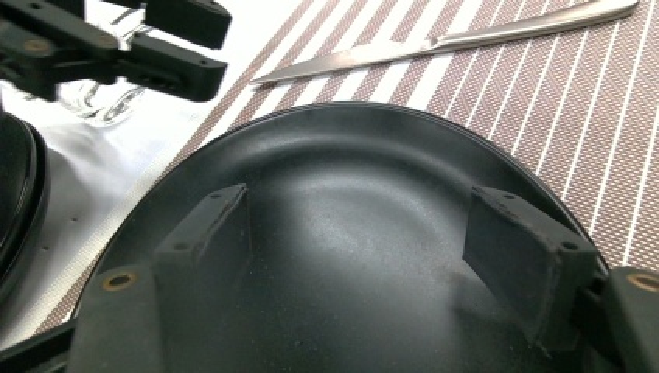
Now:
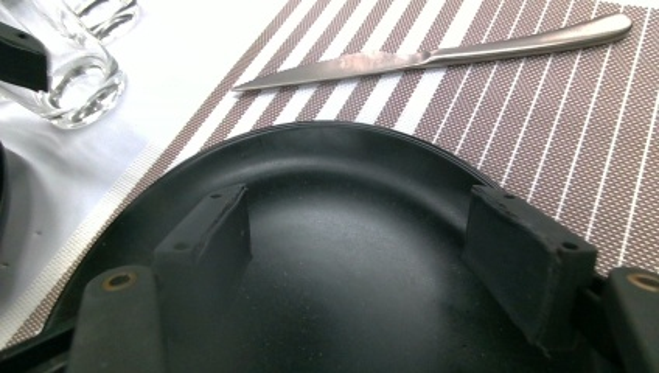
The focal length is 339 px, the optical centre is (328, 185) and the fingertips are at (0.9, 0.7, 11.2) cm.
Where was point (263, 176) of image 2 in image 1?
[279, 155]
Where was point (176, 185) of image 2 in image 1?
[199, 167]
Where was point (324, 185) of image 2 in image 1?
[339, 162]
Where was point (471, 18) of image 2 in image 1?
[477, 6]
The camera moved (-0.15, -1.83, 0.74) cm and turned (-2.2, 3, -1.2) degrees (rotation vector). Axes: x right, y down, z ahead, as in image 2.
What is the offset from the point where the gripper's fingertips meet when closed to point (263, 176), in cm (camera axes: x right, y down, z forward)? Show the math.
In image 1: (279, 155)
Lens distortion: small
With the camera's turn undone = (279, 155) rotated by (2.2, -3, 1.2) degrees = (261, 140)
Parallax in y = 140 - 176 = -36 px
Pixels from centre = 140 - 185 = -45 px
Depth = (focal length · move down - pixels from centre · move ahead) / parallax = (339 · (-1.83) - (-45) · 0.74) / (-36) = (-620.37 - (-33.3)) / (-36) = -587.07 / (-36) = 16.3 cm
Right of the camera = (x - centre x) · depth / focal length = (263 - 328) · 16.3 / 339 = -3.1 cm
Down from the camera = (y - centre y) · depth / focal length = (176 - 185) · 16.3 / 339 = -0.4 cm
Offset = (right, down, depth) - fingertips = (-3.1, -0.4, 16.3) - (0.9, 0.7, 11.2) = (-4.0, -1.1, 5.1) cm
Between the fingers? no
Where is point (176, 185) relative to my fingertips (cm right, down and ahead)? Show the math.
In image 1: (199, 167)
Lens distortion: small
With the camera's turn undone = (199, 167) rotated by (2.2, -3, 1.2) degrees = (178, 150)
Parallax in y = 150 - 185 = -35 px
Pixels from centre = 150 - 185 = -35 px
Depth = (focal length · move down - pixels from centre · move ahead) / parallax = (339 · (-1.83) - (-35) · 0.74) / (-35) = (-620.37 - (-25.9)) / (-35) = -594.47 / (-35) = 17.0 cm
Right of the camera = (x - centre x) · depth / focal length = (176 - 328) · 17.0 / 339 = -7.6 cm
Down from the camera = (y - centre y) · depth / focal length = (185 - 185) · 17.0 / 339 = 0.0 cm
Offset = (right, down, depth) - fingertips = (-7.6, 0.0, 17.0) - (0.9, 0.7, 11.2) = (-8.5, -0.7, 5.8) cm
Between the fingers? no
